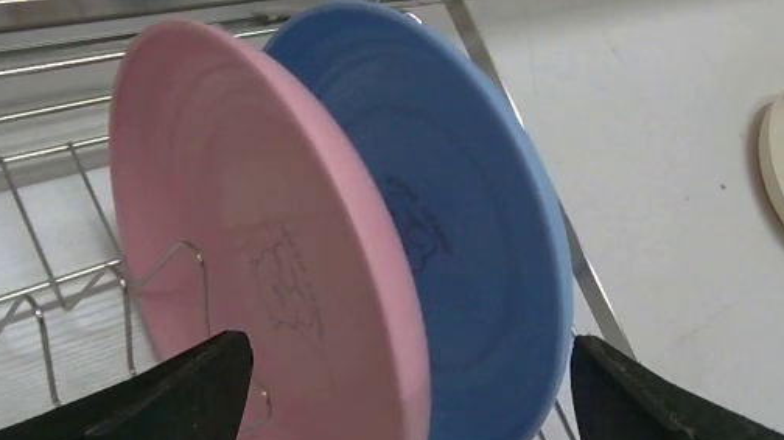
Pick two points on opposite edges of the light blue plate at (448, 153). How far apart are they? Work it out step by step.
True span ≈ 16.3 cm
Edges: (364, 1), (531, 437)
Apparent span = √((531 − 364)² + (437 − 1)²) = 467 px
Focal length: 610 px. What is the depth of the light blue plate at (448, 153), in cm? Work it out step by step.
Depth = focal length × true span ÷ apparent span = 610 × 16.3 ÷ 467 = 21.3 cm
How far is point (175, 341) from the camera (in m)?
0.291
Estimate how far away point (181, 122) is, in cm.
22.0
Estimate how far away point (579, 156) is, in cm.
49.0
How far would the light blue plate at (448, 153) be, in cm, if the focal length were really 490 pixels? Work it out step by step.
Depth = focal length × true span ÷ apparent span = 490 × 16.3 ÷ 467 = 17.1 cm
